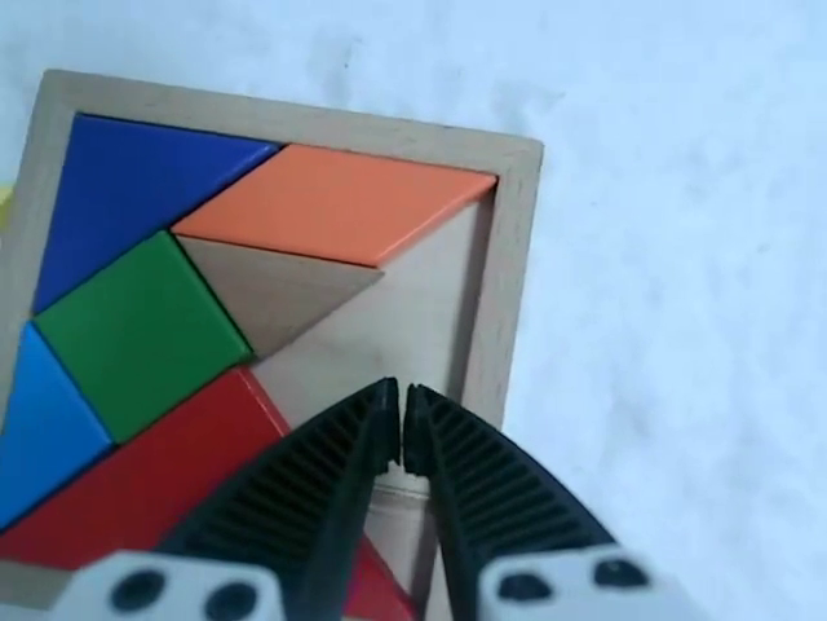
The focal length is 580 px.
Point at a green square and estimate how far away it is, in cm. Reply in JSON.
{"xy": [142, 335], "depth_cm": 13.8}
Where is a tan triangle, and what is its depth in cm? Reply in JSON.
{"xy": [277, 294], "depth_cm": 14.3}
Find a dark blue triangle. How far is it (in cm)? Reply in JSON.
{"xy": [133, 177], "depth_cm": 14.4}
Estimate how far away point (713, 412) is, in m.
0.148
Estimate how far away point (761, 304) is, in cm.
15.2
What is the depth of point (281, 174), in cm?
14.5
